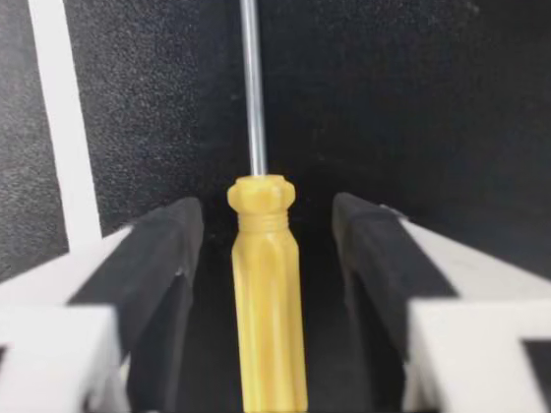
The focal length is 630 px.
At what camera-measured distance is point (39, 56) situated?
16.1 cm

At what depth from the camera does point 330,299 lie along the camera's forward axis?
177mm

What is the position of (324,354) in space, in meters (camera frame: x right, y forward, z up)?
(0.014, 0.181, -0.043)

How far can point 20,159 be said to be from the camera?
168 mm

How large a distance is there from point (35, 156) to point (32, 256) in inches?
1.09

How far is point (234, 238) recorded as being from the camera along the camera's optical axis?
17.2 cm

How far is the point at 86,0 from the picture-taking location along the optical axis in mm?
160

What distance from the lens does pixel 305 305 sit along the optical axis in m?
0.178

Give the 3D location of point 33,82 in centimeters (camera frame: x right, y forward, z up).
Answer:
(-6.4, 16.4, 3.3)

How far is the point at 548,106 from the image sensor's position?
0.168 metres

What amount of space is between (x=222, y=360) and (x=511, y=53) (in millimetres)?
115

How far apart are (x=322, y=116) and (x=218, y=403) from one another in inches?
3.48

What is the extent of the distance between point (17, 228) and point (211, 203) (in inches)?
2.13

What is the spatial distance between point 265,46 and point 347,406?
0.106m

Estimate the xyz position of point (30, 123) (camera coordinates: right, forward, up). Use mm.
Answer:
(-65, 166, 22)

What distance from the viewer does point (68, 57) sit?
0.162 metres

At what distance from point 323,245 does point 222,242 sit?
2.8 cm

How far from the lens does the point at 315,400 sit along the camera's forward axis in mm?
184
